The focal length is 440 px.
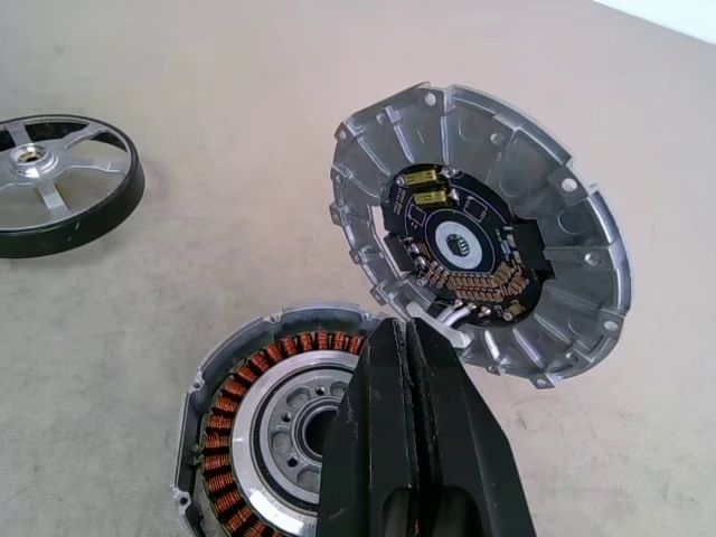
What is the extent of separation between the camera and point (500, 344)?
126 millimetres

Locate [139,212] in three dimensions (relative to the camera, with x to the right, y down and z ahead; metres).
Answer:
(-0.105, -0.026, 0.218)

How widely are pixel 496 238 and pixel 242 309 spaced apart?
0.387 ft

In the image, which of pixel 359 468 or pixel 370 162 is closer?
pixel 359 468

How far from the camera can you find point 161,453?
149mm

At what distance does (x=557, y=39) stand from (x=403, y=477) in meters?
0.495

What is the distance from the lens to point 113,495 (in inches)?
5.47

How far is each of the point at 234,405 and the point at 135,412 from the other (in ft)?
0.147

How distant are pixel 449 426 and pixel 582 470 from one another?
0.133 meters

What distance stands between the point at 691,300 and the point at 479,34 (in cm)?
31.0

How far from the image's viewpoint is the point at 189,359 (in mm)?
172

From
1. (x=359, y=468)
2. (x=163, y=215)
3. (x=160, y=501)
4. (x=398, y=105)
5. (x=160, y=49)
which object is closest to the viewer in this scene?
(x=359, y=468)

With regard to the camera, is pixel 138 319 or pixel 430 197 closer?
pixel 430 197

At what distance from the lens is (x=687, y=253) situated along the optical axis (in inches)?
9.88

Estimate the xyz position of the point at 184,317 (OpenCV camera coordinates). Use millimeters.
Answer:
(-70, 21, 183)

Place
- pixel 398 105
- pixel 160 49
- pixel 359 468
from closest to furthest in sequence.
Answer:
pixel 359 468, pixel 398 105, pixel 160 49

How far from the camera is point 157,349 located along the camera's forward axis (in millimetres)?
173

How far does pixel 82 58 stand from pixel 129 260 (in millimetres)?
200

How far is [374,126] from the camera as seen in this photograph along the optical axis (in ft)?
0.366

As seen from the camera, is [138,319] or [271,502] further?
[138,319]

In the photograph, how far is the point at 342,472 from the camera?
6.2 cm

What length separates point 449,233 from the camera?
121 millimetres

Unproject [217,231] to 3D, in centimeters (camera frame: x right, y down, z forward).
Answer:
(-6.6, -1.7, 21.7)
